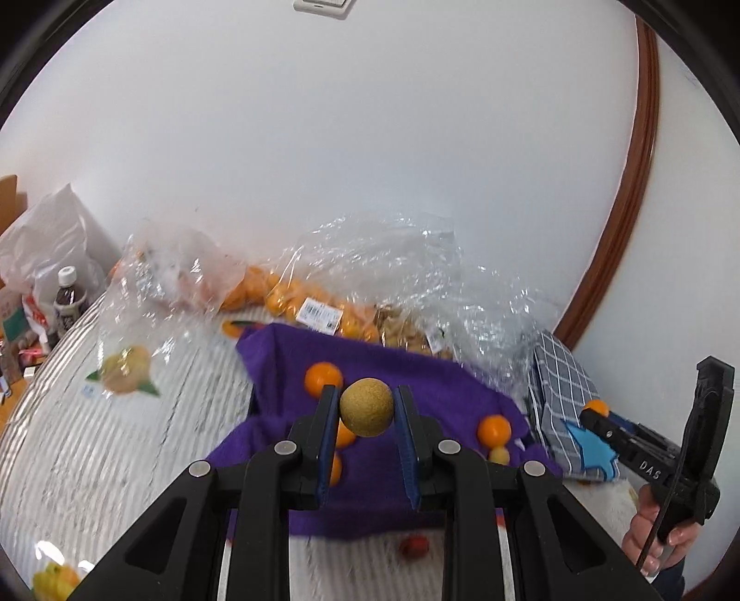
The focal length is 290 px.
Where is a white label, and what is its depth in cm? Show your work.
Pixel: (318, 315)
Endpoints: (299, 309), (339, 324)
Size in the image = √((339 − 299)² + (324 − 309)²) = 43 px
Physical size ≈ 5.9 cm
Depth = focal length × physical size / size in the image = 290 × 5.9 / 43 = 39.8 cm
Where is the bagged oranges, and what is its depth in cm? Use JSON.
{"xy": [282, 296], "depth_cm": 38.7}
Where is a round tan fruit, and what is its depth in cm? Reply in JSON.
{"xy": [366, 407], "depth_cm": 11.1}
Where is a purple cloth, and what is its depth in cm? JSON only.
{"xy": [416, 370], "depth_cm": 36.8}
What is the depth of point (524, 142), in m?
0.406
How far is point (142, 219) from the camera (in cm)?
36.3
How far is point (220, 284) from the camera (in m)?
0.320
